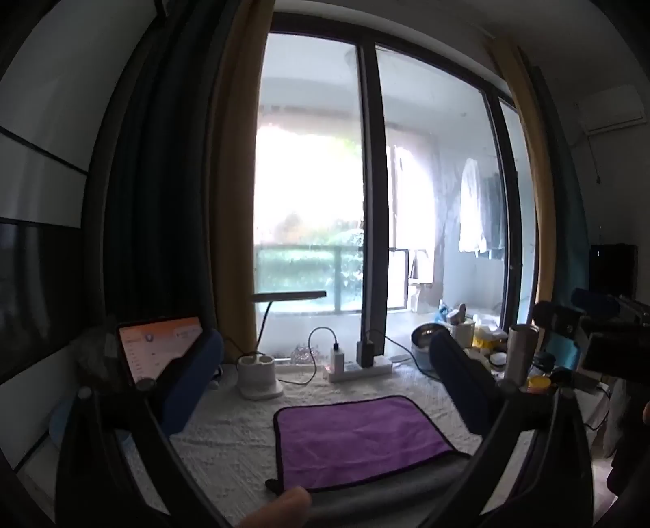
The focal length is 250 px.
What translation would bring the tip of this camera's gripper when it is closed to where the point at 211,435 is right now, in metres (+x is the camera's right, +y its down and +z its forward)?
(-0.201, 0.278, 0.206)

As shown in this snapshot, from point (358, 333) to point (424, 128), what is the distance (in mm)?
903

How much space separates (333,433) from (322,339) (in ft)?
1.530

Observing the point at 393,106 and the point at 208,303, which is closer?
the point at 208,303

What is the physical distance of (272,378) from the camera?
22.00 inches

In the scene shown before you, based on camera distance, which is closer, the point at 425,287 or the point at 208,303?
the point at 208,303

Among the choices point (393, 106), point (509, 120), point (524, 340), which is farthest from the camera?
point (509, 120)

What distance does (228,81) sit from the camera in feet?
1.782

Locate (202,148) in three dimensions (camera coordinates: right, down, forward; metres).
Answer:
(-0.302, -0.289, 0.525)

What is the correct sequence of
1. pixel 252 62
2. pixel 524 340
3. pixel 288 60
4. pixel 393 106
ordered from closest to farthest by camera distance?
pixel 524 340
pixel 252 62
pixel 288 60
pixel 393 106

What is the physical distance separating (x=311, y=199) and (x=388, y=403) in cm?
64.4

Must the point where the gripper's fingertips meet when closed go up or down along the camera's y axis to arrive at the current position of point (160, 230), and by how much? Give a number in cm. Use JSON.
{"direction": "up", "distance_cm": 11.9}

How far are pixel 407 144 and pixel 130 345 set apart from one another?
1106mm

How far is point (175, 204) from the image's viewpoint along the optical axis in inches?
21.28

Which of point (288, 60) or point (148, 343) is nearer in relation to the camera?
point (148, 343)

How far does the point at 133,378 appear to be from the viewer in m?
0.358

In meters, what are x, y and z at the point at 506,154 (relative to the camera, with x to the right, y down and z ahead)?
(1.042, -0.612, 1.021)

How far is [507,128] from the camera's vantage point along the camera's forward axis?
101.8cm

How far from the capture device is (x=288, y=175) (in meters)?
0.778

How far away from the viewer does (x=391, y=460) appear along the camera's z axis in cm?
29.2

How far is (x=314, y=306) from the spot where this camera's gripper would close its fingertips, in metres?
0.708

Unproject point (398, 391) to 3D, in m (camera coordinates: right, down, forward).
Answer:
(0.185, 0.316, 0.530)

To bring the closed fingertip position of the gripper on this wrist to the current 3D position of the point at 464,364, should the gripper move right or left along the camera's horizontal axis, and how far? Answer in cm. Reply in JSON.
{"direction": "right", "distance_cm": 5.5}

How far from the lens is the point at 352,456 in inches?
12.22

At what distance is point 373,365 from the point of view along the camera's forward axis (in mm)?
642

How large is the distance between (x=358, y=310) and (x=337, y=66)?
39.59 inches

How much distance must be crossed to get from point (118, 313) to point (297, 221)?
24.56 inches
